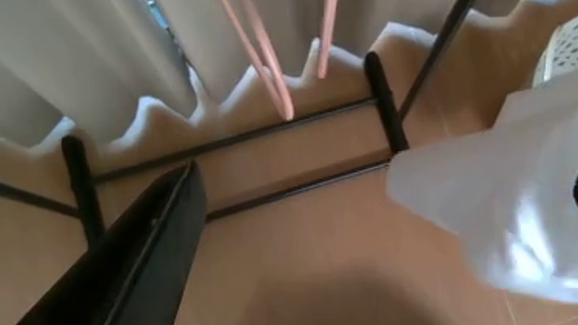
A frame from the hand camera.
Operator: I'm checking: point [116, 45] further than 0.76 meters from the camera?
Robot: yes
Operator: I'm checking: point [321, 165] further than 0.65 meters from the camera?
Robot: yes
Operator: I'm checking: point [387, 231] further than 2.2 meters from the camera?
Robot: no
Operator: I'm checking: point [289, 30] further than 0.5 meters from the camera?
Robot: yes
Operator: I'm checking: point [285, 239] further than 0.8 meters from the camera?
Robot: yes
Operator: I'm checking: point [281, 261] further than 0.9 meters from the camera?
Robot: yes
